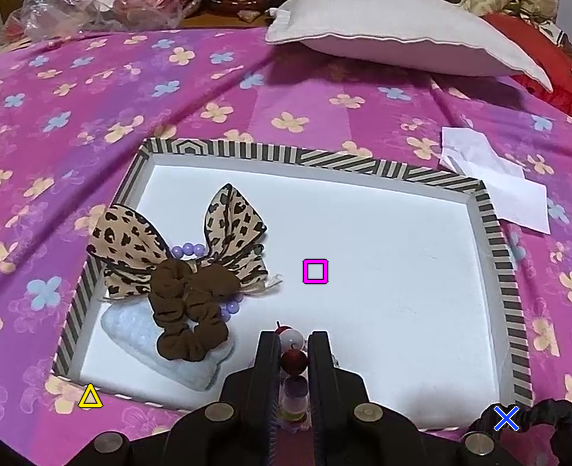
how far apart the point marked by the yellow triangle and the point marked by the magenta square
19.9 cm
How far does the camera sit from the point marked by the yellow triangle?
21.3 cm
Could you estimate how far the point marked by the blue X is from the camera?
12.3 cm
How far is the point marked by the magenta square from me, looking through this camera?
28.4 cm
